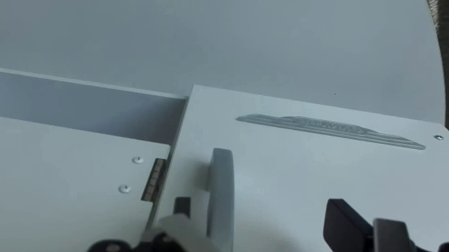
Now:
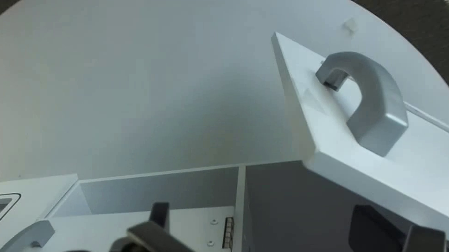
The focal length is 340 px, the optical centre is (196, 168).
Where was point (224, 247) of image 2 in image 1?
[144, 198]
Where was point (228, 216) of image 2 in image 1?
[160, 157]
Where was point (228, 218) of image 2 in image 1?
[158, 159]
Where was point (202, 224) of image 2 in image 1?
[122, 161]
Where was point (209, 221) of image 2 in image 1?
[131, 158]
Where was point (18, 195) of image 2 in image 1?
out of view
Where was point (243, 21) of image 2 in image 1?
out of view
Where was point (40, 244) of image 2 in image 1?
out of view
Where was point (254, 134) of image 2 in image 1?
[213, 66]
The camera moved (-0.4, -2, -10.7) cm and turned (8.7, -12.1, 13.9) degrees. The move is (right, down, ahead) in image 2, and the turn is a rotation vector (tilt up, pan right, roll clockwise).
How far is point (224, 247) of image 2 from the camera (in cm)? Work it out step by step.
Match in image 1: (144, 198)
Lens distortion: small
Corrected for the turn = (144, 198) rotated by (-8.7, 12.1, -13.9) degrees = (230, 254)
Shift in y = 254 - 247 = 7 px, too small to triangulate
Estimated depth: about 30.6 cm
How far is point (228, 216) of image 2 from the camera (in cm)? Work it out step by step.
Match in image 1: (160, 157)
Lens distortion: small
Corrected for the turn = (160, 157) rotated by (-8.7, 12.1, -13.9) degrees = (236, 209)
Shift in x = 236 - 228 = 8 px, too small to triangulate
Estimated depth: about 34.4 cm
